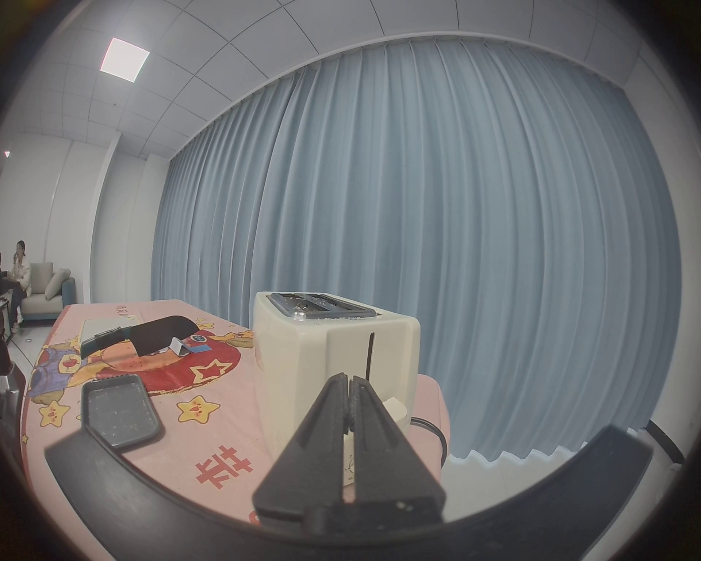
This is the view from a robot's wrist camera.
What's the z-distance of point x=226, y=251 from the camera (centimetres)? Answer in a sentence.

It's roughly 136 centimetres from the lens.

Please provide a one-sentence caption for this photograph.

A black gripper points towards a cream toaster on a table with a pink patterned cloth.

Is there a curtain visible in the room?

Yes, a large blue curtain hangs in the background.

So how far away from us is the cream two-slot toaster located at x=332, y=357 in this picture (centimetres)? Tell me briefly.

Approximately 11 centimetres.

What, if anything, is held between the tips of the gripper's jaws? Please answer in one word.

Nothing

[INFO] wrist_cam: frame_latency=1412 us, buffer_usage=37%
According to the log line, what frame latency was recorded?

The recorded frame latency was 1412 us.

